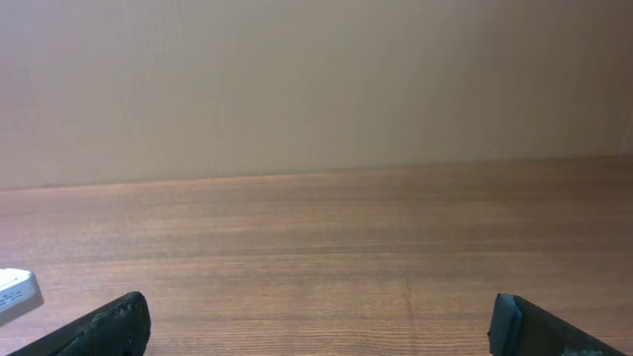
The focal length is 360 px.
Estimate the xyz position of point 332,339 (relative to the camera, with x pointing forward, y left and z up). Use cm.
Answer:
(31.2, -1.4, -14.1)

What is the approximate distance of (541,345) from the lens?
75 millimetres

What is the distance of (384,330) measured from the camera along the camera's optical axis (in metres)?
0.316

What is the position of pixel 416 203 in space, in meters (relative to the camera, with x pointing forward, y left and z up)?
(0.512, -0.143, -0.036)

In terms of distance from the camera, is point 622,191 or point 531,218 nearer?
point 531,218

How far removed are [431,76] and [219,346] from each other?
0.477 meters

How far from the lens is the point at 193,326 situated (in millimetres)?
339

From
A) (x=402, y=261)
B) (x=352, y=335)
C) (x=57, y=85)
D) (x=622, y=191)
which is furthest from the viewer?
(x=57, y=85)

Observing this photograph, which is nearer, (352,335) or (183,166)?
(352,335)

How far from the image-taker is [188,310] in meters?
0.357

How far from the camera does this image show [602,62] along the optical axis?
0.544 meters

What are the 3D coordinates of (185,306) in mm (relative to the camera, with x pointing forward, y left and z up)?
(364, 132, -129)

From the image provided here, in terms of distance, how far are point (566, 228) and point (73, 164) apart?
2.554 feet

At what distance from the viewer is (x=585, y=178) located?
53.8cm

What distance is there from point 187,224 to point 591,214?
0.539 meters

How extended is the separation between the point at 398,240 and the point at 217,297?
8.52 inches

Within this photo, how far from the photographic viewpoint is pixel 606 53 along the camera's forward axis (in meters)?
0.538

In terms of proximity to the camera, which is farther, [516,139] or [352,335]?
[516,139]

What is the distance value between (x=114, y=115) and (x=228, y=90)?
0.203 m

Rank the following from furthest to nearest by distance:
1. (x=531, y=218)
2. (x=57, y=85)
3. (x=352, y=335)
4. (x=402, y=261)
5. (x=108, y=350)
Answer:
(x=57, y=85) → (x=531, y=218) → (x=402, y=261) → (x=352, y=335) → (x=108, y=350)

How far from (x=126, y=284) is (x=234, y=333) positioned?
15.7 centimetres

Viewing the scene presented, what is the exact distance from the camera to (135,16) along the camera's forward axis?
54.2 centimetres

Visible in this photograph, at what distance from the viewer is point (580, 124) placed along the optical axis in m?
0.587
